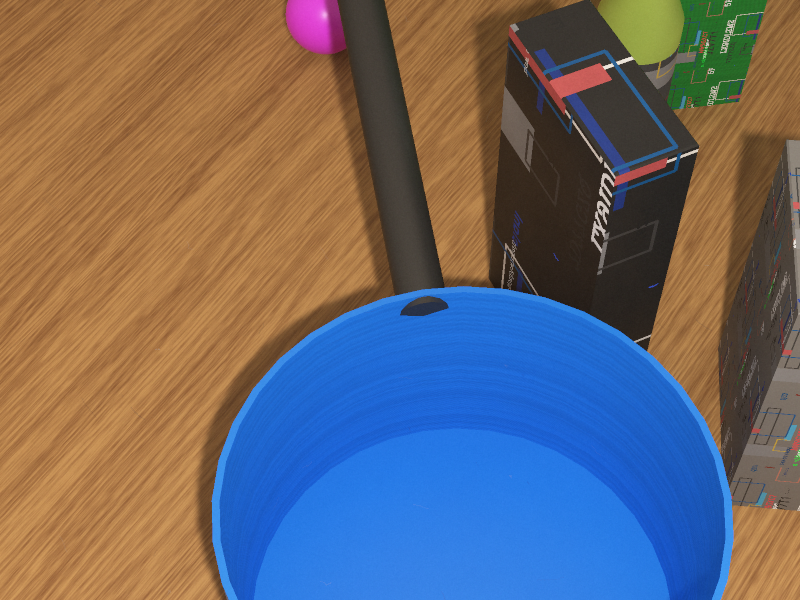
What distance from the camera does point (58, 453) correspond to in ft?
2.325

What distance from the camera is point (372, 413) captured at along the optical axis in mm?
683

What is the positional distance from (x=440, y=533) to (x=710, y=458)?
151 mm

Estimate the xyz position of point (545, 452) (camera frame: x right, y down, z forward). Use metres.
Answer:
(0.070, 0.073, 0.704)

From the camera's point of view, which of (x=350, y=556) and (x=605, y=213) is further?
(x=350, y=556)

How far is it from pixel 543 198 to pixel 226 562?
0.213 m

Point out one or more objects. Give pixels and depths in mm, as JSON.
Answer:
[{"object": "box", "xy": [586, 173], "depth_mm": 595}]

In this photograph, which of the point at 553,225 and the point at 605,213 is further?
the point at 553,225

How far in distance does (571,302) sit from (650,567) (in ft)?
0.414

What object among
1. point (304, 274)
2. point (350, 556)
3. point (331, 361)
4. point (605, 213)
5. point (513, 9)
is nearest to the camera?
point (605, 213)

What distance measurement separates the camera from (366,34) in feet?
2.212

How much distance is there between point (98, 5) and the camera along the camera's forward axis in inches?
34.67

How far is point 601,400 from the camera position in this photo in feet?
2.131

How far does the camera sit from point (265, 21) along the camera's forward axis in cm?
87.3

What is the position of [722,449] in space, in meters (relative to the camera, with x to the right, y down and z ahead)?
(0.154, 0.072, 0.705)

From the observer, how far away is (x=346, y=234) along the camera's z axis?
0.783m

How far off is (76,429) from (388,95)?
22.4cm

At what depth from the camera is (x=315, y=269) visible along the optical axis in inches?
30.32
